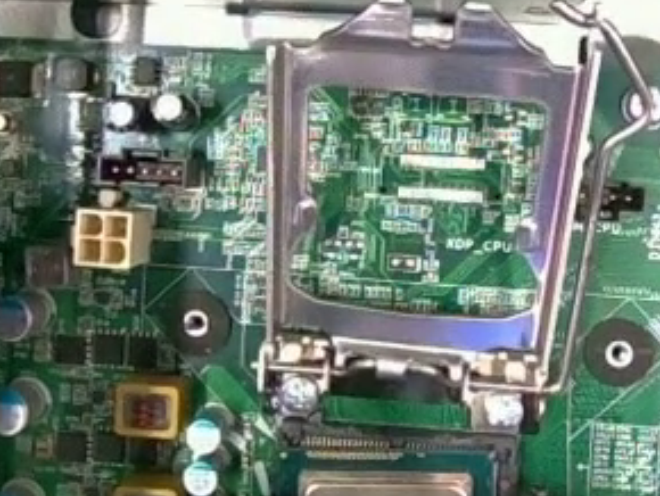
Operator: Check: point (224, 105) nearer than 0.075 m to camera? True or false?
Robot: False
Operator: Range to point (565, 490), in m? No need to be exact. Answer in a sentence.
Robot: Looking through the camera, point (565, 490) is about 0.16 m away.
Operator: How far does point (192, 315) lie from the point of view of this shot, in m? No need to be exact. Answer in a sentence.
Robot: Point (192, 315) has a depth from the camera of 0.17 m.
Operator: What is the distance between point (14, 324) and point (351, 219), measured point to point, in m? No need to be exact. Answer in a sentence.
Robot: The vector from point (14, 324) to point (351, 219) has a length of 0.06 m.
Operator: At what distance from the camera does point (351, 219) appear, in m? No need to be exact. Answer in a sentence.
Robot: In camera coordinates, point (351, 219) has a depth of 0.16 m.
